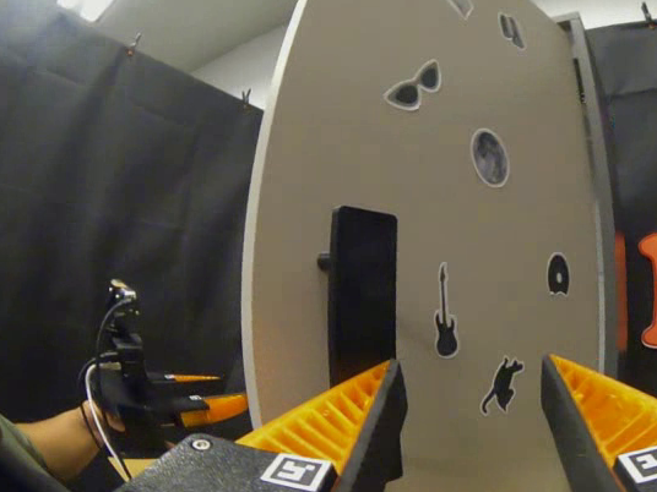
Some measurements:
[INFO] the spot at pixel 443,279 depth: 7.5 inches.
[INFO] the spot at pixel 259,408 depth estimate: 5.2 inches.
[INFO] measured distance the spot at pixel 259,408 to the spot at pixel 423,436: 3.6 inches.
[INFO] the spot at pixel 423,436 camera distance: 6.9 inches.
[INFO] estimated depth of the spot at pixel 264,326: 5.5 inches.
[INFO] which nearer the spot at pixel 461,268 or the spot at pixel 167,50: The spot at pixel 461,268.
